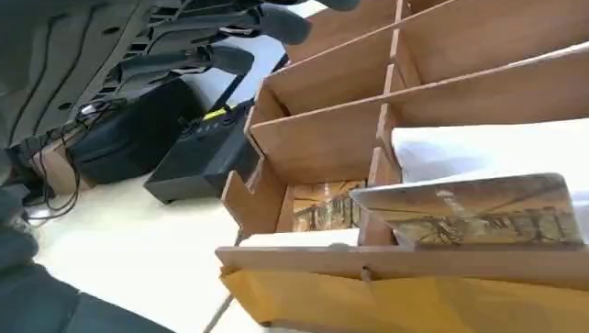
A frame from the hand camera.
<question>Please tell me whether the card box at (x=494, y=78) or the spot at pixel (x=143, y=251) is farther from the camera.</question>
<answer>the spot at pixel (x=143, y=251)</answer>
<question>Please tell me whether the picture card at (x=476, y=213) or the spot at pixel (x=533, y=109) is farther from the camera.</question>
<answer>the spot at pixel (x=533, y=109)</answer>
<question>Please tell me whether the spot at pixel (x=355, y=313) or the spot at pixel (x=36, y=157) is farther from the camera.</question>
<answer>the spot at pixel (x=36, y=157)</answer>
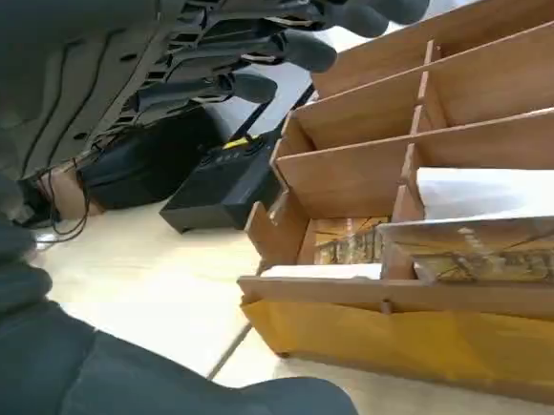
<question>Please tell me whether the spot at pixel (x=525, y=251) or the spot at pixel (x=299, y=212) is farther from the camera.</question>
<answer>the spot at pixel (x=299, y=212)</answer>
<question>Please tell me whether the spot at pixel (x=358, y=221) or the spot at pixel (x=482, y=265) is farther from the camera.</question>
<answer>the spot at pixel (x=358, y=221)</answer>
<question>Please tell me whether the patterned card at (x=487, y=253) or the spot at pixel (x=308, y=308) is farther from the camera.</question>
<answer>the spot at pixel (x=308, y=308)</answer>
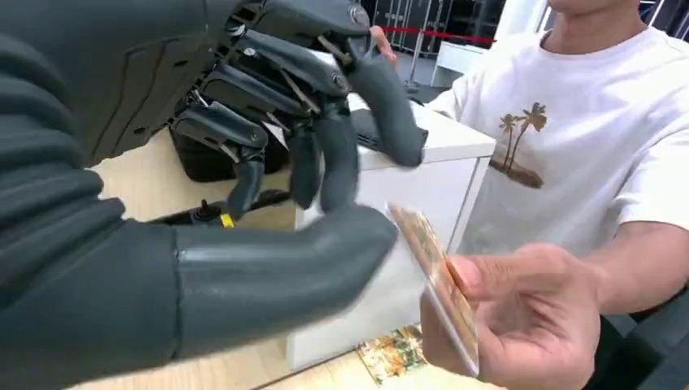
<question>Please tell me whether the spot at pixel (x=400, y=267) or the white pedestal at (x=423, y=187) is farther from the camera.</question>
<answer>the spot at pixel (x=400, y=267)</answer>
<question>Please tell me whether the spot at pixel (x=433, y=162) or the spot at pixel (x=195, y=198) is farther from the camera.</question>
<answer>the spot at pixel (x=195, y=198)</answer>
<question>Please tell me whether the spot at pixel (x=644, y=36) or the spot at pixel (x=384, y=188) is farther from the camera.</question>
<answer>the spot at pixel (x=644, y=36)</answer>
